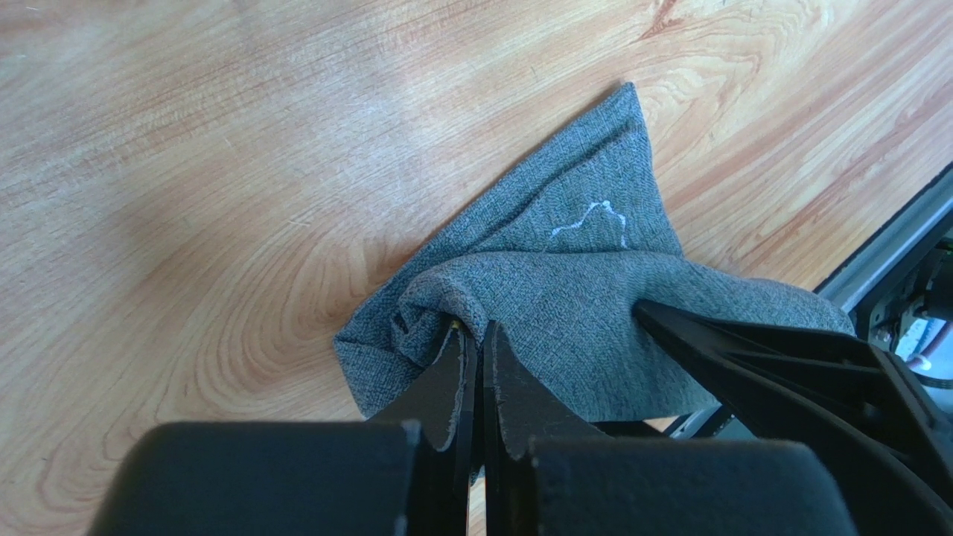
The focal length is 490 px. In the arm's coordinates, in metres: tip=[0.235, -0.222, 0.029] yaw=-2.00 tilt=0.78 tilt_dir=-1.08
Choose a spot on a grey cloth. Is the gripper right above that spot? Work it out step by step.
Grey cloth: pixel (561, 248)
Spot straight below the gripper: (445, 310)
Offset right in the picture: about 0.047 m
Offset up in the picture: about 0.017 m
Picture right, in the arm's axes = (cos(yaw), sin(yaw)) = (cos(-2.00), sin(-2.00)) = (-0.416, -0.909)
Picture up, in the arm's axes = (-sin(yaw), cos(yaw)) = (0.909, -0.416)
Move = offset right * picture right + offset up * picture up = 0.047 * (-0.416, -0.909) + 0.017 * (0.909, -0.416) = (-0.004, -0.050) m
Goal = tip + move = (0.235, -0.222) + (-0.004, -0.050) = (0.231, -0.272) m
Length of the move = sqrt((-0.004)^2 + (-0.050)^2) = 0.050 m
Lined up (within 0.02 m)? 0.050 >= 0.02, so no
